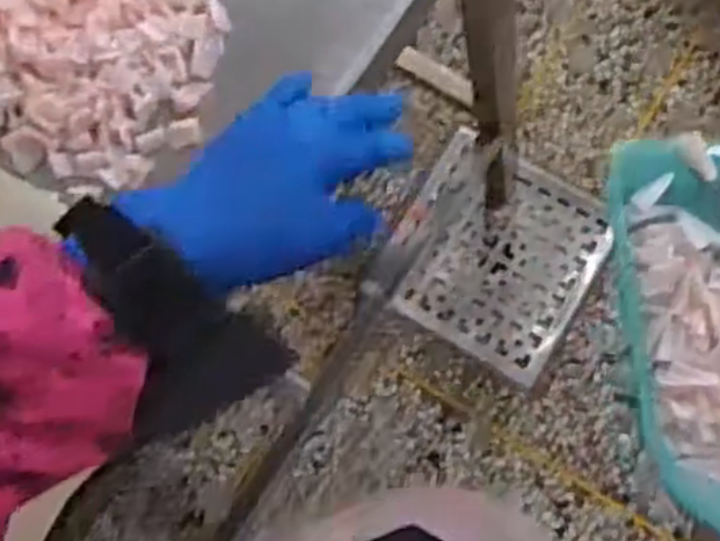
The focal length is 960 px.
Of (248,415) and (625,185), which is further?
(248,415)

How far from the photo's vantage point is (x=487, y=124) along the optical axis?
1076 millimetres

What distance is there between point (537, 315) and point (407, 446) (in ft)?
0.862

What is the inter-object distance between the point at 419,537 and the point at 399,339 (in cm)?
84.3

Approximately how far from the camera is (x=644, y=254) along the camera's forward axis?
551 mm

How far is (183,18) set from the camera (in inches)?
23.67

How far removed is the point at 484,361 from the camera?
4.496ft

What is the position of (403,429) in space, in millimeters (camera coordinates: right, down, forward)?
(65, 224, 1366)

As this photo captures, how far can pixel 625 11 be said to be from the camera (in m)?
1.456

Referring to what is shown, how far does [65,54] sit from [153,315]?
10.20 inches

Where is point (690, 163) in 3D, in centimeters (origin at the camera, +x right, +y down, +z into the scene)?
(19.5, -6.3, 54.2)

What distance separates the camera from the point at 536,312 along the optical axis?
4.505 feet

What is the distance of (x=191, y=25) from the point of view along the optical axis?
1.972 feet

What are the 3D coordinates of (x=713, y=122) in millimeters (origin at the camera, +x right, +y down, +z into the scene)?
(534, -223, 1386)

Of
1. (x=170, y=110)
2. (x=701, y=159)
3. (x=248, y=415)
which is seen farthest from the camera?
(x=248, y=415)

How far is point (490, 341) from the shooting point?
1.376m

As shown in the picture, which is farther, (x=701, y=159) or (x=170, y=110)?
(x=170, y=110)

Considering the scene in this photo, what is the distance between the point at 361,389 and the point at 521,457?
0.246 meters

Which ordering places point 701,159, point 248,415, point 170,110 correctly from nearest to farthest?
point 701,159 < point 170,110 < point 248,415

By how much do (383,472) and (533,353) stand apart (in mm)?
270

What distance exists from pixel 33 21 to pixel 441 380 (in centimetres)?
89.0

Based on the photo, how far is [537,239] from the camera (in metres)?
1.396
